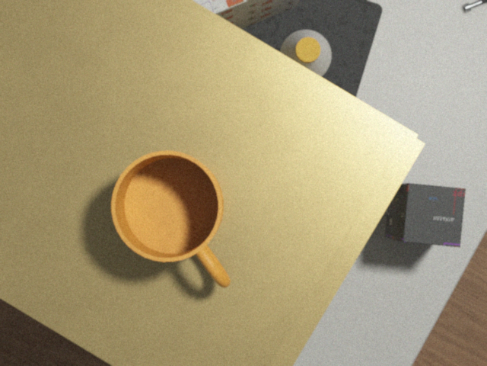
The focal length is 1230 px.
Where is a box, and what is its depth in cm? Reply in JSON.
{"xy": [426, 215], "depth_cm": 148.8}
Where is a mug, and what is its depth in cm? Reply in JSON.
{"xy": [170, 210], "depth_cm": 102.0}
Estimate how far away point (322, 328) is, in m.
1.677
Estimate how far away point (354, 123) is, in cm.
102.5
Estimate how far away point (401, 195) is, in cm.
154.4
